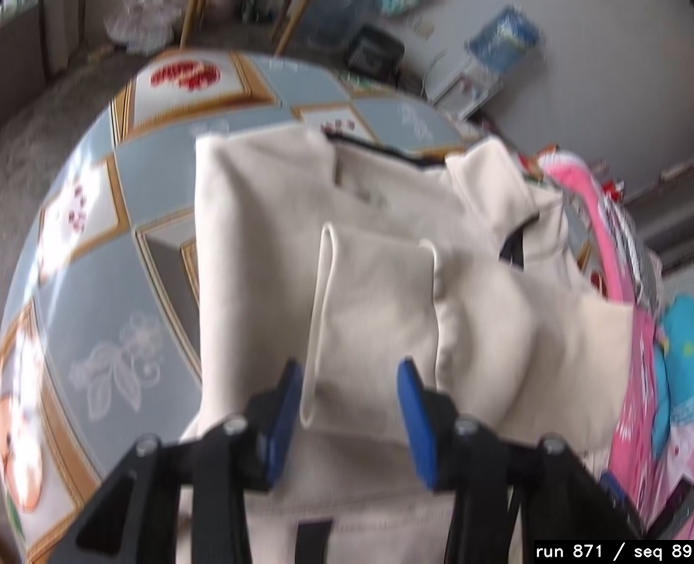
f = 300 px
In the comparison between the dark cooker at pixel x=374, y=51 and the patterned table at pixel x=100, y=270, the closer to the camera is the patterned table.
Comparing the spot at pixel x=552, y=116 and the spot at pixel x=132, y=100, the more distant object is the spot at pixel x=552, y=116.
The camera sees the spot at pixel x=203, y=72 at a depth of nineteen centimetres.
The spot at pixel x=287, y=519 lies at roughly ten centimetres from the camera.
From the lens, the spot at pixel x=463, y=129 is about thirty-four centimetres away.
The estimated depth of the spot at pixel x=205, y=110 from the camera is eighteen centimetres.
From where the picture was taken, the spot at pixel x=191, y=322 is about thirteen centimetres away.
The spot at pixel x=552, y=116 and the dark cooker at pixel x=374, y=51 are one hundred thirty-two centimetres apart.
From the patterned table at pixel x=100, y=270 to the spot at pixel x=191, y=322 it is six centimetres.
